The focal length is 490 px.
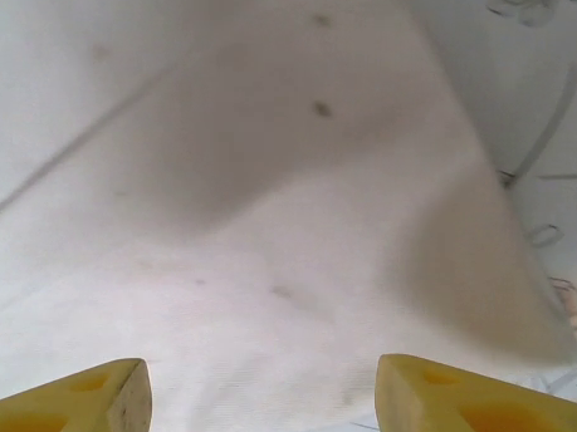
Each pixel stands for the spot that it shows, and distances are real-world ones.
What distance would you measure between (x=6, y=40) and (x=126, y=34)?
0.105ft

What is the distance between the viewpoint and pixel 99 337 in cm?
14.6

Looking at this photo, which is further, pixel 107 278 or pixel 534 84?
pixel 107 278

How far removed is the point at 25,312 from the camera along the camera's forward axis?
5.84 inches

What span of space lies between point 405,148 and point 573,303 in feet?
0.167

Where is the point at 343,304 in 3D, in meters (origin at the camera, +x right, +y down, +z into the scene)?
(0.013, 0.022, 0.124)

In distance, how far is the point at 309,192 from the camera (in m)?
0.112

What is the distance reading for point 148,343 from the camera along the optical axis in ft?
0.469

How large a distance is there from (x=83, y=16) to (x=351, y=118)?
6.3cm

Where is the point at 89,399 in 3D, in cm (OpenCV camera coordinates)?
(-3.0, 2.8, 7.3)

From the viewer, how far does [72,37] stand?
10.6cm

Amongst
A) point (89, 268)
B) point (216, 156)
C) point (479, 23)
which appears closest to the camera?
point (479, 23)

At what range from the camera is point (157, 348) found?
143 millimetres

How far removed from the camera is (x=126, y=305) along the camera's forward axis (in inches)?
5.45

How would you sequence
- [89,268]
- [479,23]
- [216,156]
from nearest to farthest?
[479,23] → [216,156] → [89,268]

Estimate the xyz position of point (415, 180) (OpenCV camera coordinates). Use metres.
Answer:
(0.027, -0.008, 0.106)

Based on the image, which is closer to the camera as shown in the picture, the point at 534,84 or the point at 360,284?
the point at 534,84

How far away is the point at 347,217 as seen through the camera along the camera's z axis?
11.3 centimetres

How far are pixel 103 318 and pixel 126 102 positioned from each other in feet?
0.220

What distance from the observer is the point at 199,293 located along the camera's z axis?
131 millimetres

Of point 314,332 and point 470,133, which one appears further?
point 314,332

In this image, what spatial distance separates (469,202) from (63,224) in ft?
0.337

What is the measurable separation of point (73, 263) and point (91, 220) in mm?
16
